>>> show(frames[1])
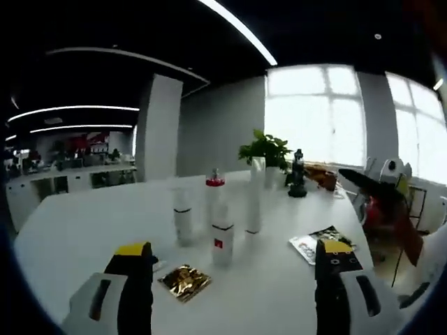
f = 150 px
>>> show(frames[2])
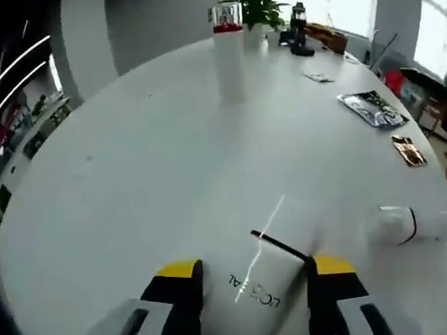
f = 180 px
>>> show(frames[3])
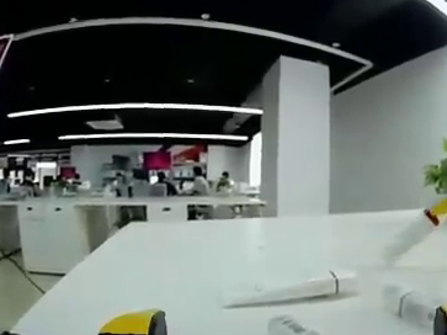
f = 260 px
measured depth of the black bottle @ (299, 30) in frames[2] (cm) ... 55
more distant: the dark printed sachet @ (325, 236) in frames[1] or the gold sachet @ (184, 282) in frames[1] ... dark printed sachet
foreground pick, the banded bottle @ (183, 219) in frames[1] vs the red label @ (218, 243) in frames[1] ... red label
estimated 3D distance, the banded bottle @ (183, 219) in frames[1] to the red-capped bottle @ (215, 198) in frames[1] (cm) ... 10
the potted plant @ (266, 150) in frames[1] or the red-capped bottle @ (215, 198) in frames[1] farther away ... potted plant
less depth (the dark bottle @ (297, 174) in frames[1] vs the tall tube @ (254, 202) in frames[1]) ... tall tube
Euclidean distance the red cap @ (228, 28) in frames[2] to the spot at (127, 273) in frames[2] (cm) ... 31
